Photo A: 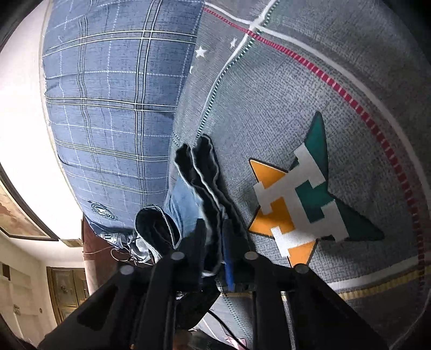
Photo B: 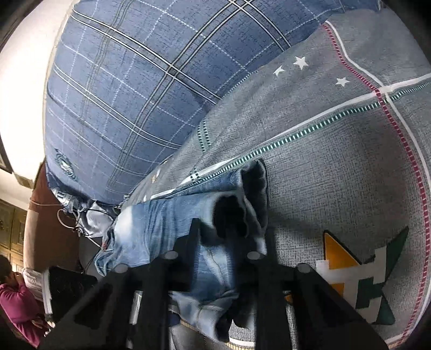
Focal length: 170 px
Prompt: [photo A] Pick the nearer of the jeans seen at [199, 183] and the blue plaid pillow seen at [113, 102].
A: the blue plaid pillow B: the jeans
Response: B: the jeans

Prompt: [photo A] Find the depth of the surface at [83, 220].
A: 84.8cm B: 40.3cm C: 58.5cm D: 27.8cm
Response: A: 84.8cm

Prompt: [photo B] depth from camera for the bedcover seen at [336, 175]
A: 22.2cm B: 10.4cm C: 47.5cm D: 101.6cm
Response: B: 10.4cm

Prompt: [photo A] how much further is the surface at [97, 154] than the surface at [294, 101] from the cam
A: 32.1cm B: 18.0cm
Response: A: 32.1cm

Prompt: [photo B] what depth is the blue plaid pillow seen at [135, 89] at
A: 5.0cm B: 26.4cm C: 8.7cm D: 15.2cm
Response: B: 26.4cm

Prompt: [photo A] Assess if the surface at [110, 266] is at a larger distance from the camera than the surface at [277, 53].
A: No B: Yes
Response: B: Yes

